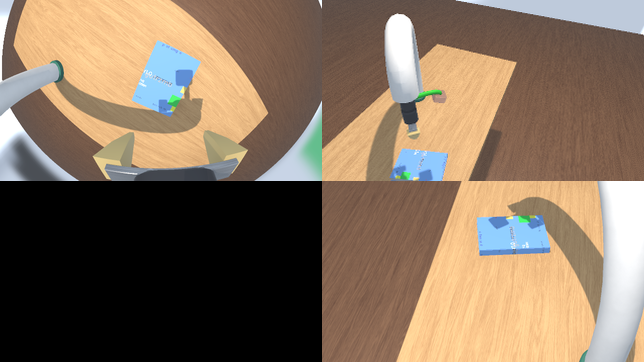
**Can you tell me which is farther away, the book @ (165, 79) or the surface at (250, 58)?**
the surface at (250, 58)

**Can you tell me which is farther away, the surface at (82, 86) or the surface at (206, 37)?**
the surface at (82, 86)

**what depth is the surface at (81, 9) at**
0.275 metres

